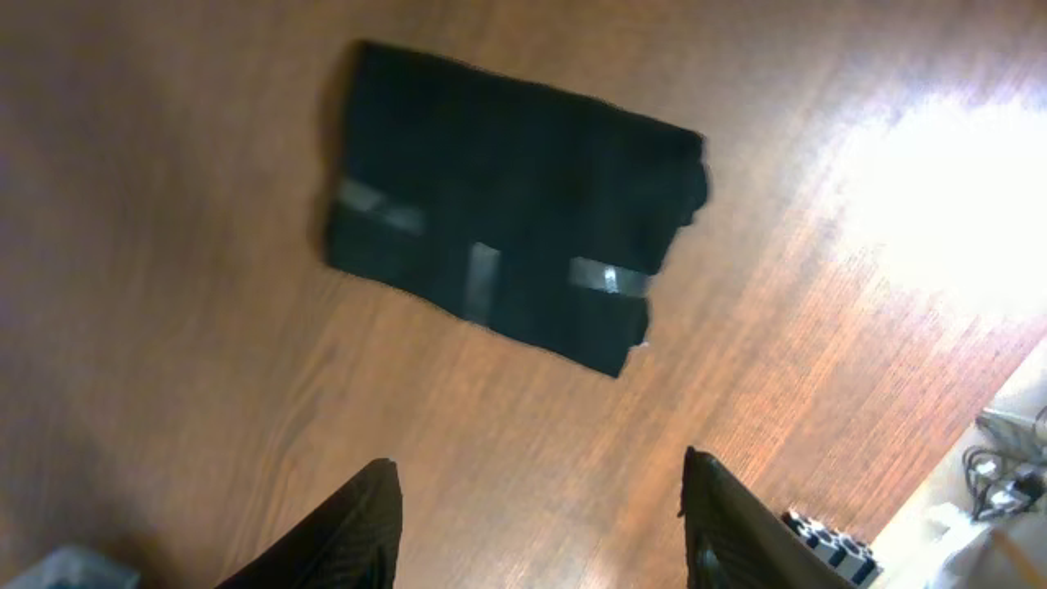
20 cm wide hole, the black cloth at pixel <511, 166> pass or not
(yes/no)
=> yes
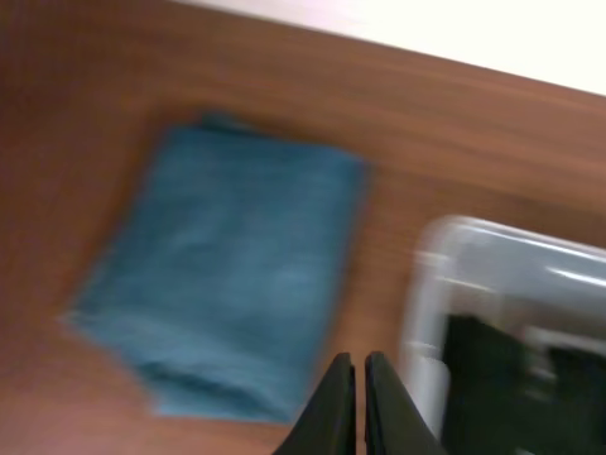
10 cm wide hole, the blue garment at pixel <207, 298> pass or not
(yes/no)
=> no
